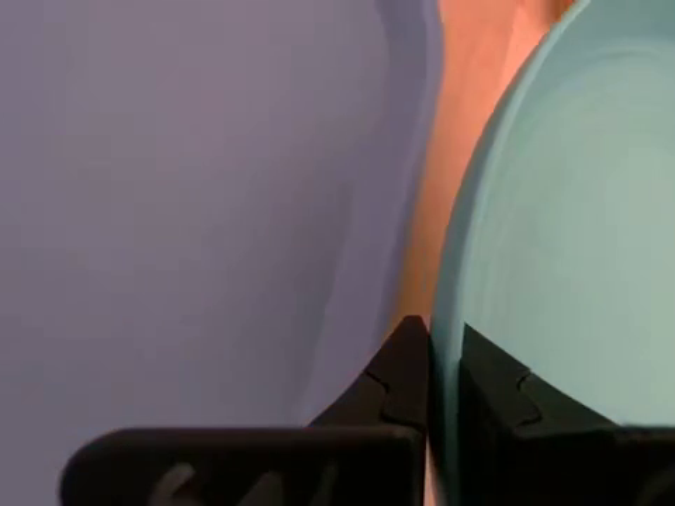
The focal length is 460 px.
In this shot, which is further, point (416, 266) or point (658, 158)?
point (416, 266)

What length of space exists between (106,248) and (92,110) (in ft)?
0.158

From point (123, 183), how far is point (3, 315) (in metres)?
0.055

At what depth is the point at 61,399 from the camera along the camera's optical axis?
155 millimetres

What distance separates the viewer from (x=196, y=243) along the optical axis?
0.580 ft

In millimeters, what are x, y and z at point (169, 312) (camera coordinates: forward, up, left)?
(171, -22, 60)

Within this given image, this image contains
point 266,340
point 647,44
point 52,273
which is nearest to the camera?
point 647,44

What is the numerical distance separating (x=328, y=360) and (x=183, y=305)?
6.2cm

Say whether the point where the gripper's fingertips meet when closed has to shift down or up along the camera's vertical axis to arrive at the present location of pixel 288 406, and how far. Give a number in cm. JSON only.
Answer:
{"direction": "down", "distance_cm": 4.3}

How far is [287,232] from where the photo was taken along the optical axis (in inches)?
7.58

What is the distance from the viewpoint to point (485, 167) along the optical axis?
0.294 ft

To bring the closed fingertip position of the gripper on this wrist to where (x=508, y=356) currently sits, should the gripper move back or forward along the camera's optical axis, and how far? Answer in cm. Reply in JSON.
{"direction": "back", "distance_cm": 3.0}

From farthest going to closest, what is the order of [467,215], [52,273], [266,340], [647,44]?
[266,340], [52,273], [647,44], [467,215]

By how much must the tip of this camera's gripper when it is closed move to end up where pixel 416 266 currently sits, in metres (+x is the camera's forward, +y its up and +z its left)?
(0.113, 0.013, -0.018)

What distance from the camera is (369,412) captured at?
0.061 metres

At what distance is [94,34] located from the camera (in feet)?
0.549

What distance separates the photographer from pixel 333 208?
0.202 metres

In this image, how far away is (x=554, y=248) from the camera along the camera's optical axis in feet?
0.404

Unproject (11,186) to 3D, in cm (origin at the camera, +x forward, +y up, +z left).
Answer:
(15.4, 2.1, 10.3)

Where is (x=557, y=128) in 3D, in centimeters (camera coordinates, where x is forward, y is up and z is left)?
(12.3, 3.5, -6.3)

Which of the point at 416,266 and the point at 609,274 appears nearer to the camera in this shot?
the point at 609,274

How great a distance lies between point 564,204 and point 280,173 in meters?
0.113

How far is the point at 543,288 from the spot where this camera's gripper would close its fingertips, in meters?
0.039

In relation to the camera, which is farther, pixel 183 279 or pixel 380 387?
pixel 183 279

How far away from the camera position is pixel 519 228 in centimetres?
11.8

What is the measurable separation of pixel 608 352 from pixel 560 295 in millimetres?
26
